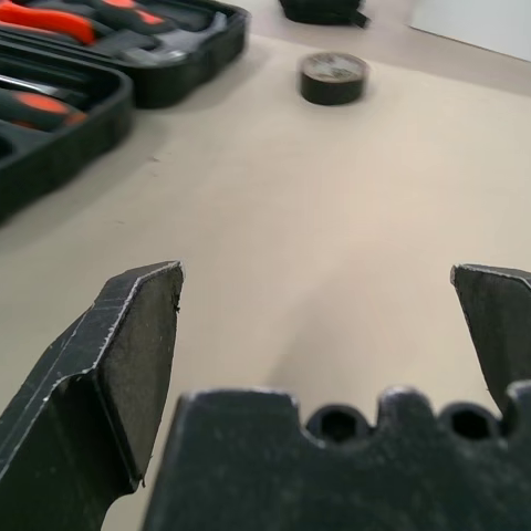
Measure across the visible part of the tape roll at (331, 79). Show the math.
Real span ≈ 4.8 cm
Edges: (299, 79), (367, 79)
Apparent span = 367 - 299 = 68 px
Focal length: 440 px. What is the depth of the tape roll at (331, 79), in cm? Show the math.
Depth = focal length · real span / apparent span = 440 · 4.8 / 68 = 31.1 cm
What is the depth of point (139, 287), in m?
0.075
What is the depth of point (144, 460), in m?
0.069
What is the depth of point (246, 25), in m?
0.339
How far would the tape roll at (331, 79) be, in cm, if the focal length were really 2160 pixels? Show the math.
Depth = focal length · real span / apparent span = 2160 · 4.8 / 68 = 152.5 cm
